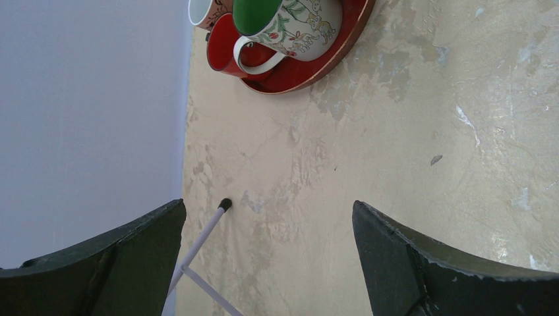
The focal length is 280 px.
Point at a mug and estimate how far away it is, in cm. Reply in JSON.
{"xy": [294, 26], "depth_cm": 33.6}
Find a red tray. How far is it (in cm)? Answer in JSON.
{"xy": [296, 74], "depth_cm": 43.1}
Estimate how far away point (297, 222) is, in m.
0.425
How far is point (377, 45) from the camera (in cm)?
34.8
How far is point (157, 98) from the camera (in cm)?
67.5
